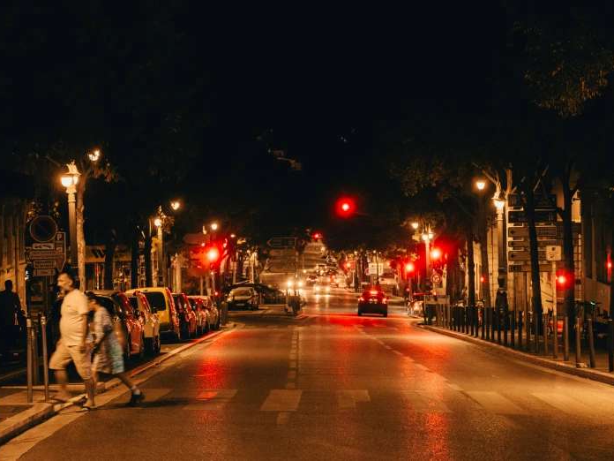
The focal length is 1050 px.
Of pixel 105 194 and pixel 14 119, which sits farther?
pixel 105 194

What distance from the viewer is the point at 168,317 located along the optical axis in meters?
31.5

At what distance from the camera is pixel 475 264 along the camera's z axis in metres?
66.6

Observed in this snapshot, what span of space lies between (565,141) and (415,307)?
3920 centimetres

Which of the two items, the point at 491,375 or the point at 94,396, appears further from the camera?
the point at 491,375

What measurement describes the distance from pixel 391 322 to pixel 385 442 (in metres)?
40.4

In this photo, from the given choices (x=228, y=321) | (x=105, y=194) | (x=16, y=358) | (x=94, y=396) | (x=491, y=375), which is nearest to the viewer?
(x=94, y=396)

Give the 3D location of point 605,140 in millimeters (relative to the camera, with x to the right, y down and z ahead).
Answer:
(7532, -2258, 26486)

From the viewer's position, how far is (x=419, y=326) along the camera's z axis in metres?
46.7

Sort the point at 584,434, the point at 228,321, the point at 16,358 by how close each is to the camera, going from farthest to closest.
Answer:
the point at 228,321 > the point at 16,358 > the point at 584,434

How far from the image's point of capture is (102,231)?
4216cm

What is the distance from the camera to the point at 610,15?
18.6 m

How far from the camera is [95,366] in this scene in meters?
14.3

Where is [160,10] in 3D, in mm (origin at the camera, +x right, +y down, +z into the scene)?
(-2520, -3800, 18242)

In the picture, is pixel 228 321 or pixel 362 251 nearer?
pixel 228 321

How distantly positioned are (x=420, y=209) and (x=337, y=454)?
38165 millimetres

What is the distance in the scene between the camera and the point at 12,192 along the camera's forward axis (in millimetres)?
25168

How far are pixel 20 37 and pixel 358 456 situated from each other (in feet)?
29.7

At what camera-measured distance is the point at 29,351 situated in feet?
48.9

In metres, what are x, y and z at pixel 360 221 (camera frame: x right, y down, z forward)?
(3.39, -0.59, 66.83)

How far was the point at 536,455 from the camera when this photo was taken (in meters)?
10.1

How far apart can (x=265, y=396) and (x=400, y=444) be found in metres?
4.83

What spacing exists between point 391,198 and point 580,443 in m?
38.3
